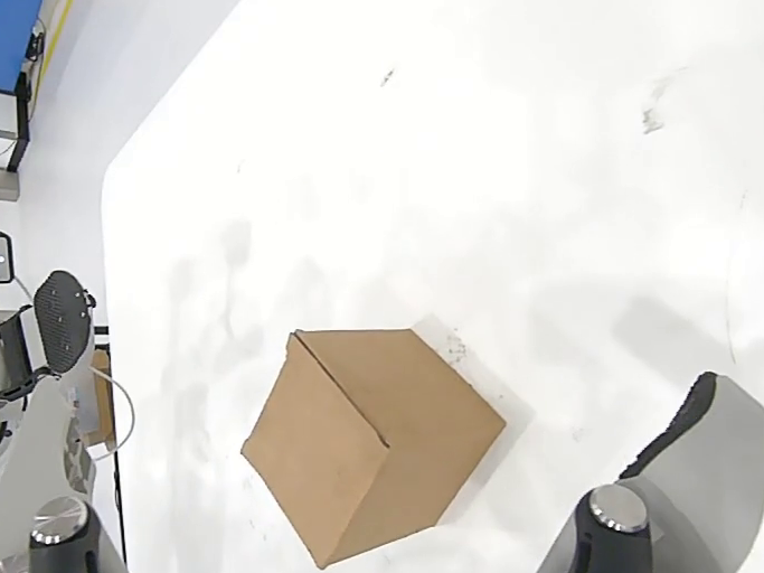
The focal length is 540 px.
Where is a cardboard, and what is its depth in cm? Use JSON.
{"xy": [366, 440], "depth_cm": 22.1}
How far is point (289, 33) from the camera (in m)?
0.387
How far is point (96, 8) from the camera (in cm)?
258.7
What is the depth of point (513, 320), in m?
0.254
